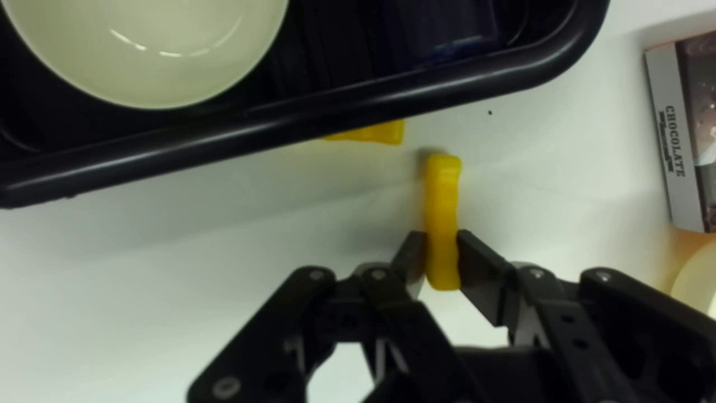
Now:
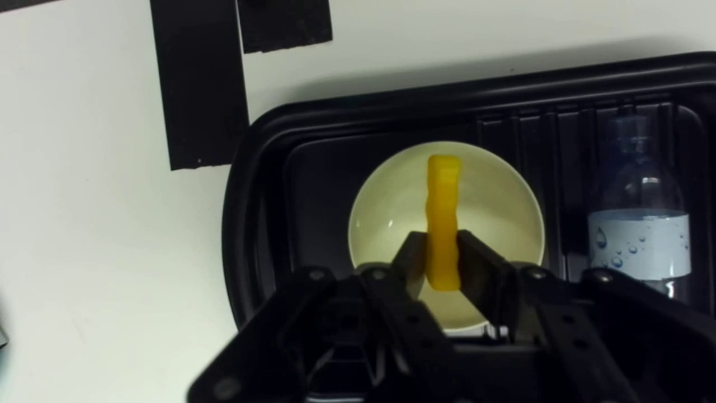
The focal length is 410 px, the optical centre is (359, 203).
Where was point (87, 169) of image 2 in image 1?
out of view
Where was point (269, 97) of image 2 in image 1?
out of view
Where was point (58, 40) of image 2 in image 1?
out of view
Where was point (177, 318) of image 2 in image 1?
out of view
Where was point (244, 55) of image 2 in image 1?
out of view
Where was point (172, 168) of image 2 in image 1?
out of view
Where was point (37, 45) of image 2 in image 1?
out of view
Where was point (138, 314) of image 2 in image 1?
out of view
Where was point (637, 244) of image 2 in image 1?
out of view
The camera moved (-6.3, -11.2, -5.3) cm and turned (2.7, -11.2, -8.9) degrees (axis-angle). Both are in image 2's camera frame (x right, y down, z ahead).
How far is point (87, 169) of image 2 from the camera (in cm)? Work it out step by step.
Match in image 1: out of view, so can't triangulate
Estimated depth: about 24.2 cm
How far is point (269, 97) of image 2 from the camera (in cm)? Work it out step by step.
Match in image 1: out of view, so can't triangulate
Estimated depth: about 22.3 cm
